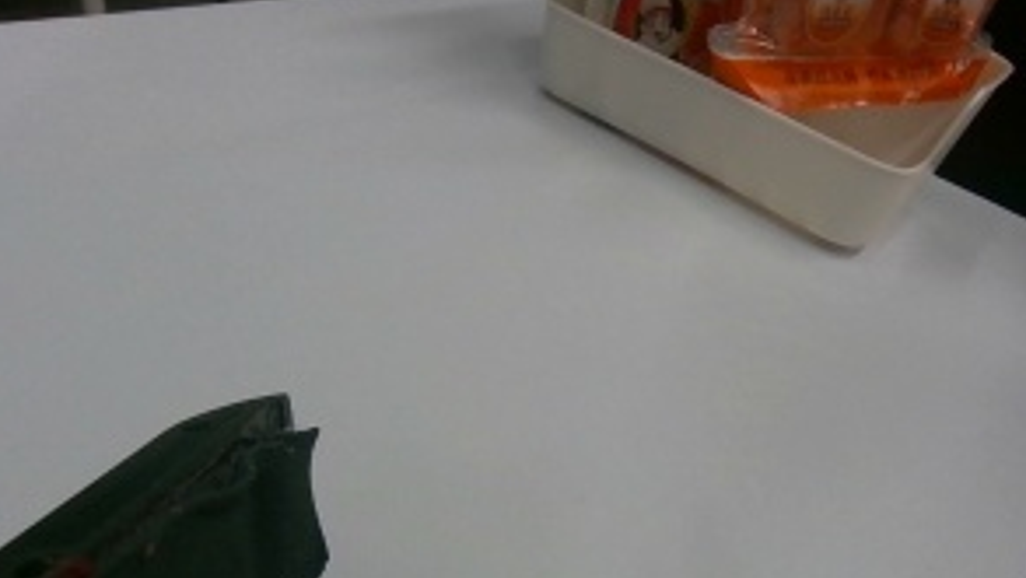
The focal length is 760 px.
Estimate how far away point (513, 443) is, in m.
0.23
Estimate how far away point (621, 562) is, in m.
0.21
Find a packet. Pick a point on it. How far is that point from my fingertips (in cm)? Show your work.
Where the fingertips would meet: pixel (668, 447), depth ≈ 11.2 cm
Packet: pixel (831, 43), depth ≈ 37.0 cm
Ahead = object depth − fingertip depth = 37.0 − 11.2 = 25.8 cm
Right of the fingertips ≈ 10.5 cm
Down from the fingertips ≈ -18.2 cm
Distance = √(ahead² + right² + down²) = √(25.8² + 10.5² + (-18.2)²) = 33.3 cm
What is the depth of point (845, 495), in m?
0.26
